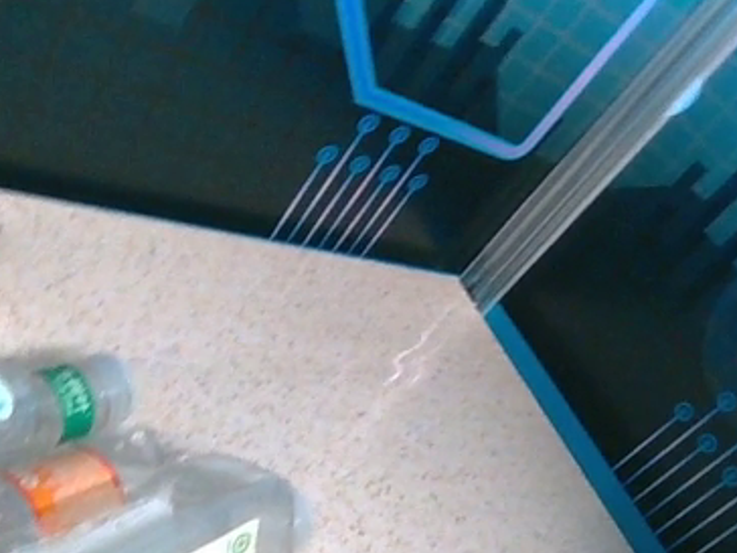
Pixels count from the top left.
Please tell me the depth of the surface at (545, 341) as seen from the camera. In cm, please. Answer in JSON.
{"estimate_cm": 84.2}
what is the distance from camera to the surface at (576, 116) minus the distance to the surface at (185, 302)
In cm, please. Answer in JSON.
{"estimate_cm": 20.3}
Give me the depth of the surface at (90, 345). In cm, please. Answer in JSON.
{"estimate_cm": 48.9}
Depth of the surface at (426, 495) from the viewer? In cm, please. Answer in JSON.
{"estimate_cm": 56.2}
How far is the surface at (399, 59) from where the picture was taken? In cm, please. Answer in JSON.
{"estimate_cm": 63.1}
What distance separates the surface at (576, 116) from the surface at (335, 290)? In cm, please. Answer in JSON.
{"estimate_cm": 29.8}
Estimate the camera's range to the surface at (335, 290). In cm, please. Answer in JSON.
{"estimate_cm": 69.2}
Estimate, in the real 3D scene, the distance from the surface at (426, 495) to the surface at (545, 341). In cm, please. Answer in JSON.
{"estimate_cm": 33.0}
